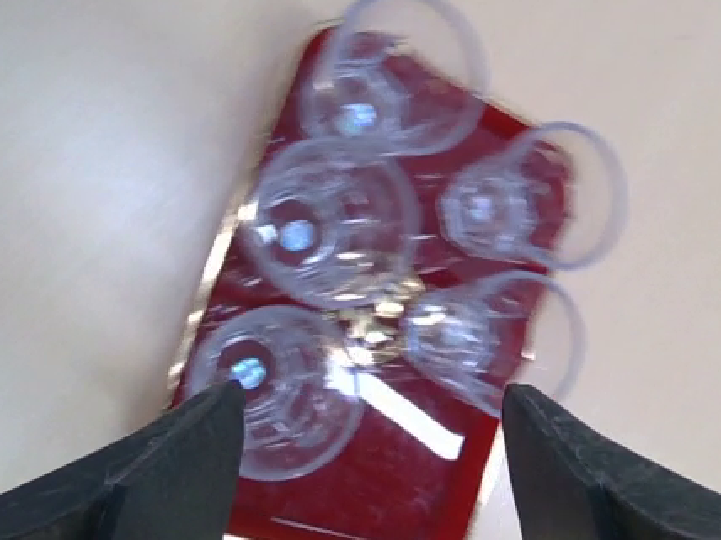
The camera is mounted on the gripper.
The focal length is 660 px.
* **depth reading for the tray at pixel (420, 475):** 0.328 m.
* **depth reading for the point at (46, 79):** 0.282 m.
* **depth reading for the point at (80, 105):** 0.286 m.
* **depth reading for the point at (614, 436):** 0.379 m.
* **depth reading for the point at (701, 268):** 0.407 m.
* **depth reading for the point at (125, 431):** 0.286 m.
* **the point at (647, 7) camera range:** 0.397 m.
